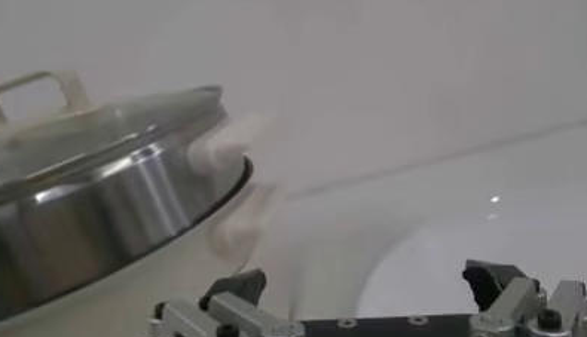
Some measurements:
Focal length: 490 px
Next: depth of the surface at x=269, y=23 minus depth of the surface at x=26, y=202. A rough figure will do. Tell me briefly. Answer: 14in, approximately.
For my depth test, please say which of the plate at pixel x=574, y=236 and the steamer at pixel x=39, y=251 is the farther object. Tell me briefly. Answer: The plate is further away.
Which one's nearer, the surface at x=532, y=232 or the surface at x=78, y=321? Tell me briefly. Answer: Going with the surface at x=78, y=321.
